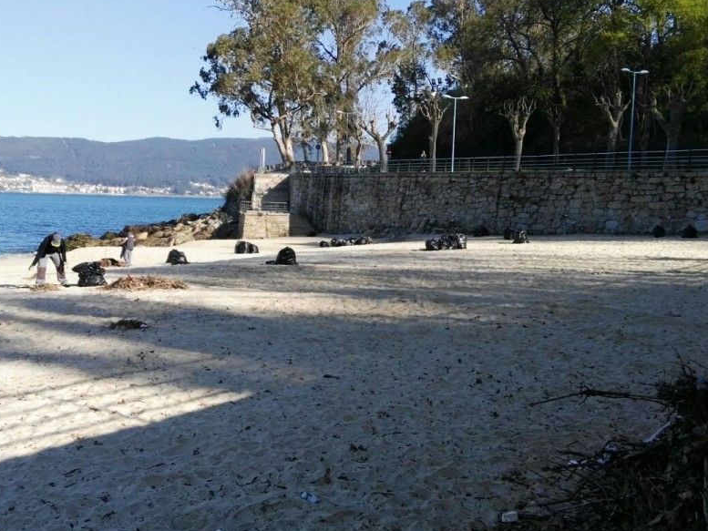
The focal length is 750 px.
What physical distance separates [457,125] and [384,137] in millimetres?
8372

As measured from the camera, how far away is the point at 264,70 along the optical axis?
45.9 meters

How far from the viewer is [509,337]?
10.5m

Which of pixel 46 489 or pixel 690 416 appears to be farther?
pixel 46 489

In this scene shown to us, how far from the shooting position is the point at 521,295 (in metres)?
13.9

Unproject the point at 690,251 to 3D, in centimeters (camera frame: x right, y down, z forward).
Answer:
(896, -38, 2117)

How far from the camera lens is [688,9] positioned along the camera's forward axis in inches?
1374

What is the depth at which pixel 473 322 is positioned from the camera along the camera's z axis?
1152 cm

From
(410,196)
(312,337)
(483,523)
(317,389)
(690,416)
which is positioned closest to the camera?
(690,416)

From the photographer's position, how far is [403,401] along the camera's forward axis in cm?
753

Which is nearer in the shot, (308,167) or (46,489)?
(46,489)

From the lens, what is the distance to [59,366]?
8.93 m

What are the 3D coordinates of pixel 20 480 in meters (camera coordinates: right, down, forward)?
(-2.53, 1.63, 5.50)

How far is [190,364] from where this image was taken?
351 inches

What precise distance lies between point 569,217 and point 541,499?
2674 centimetres

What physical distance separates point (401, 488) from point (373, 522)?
569 mm

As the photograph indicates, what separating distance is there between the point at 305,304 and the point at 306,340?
293cm

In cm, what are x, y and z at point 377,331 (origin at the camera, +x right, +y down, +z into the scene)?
(33, 96, 1098)

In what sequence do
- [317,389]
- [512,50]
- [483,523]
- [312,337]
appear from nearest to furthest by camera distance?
1. [483,523]
2. [317,389]
3. [312,337]
4. [512,50]

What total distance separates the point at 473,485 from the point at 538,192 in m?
27.8

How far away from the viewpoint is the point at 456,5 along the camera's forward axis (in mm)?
51198

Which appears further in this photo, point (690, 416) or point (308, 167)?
point (308, 167)

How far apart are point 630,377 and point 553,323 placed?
2.90 metres
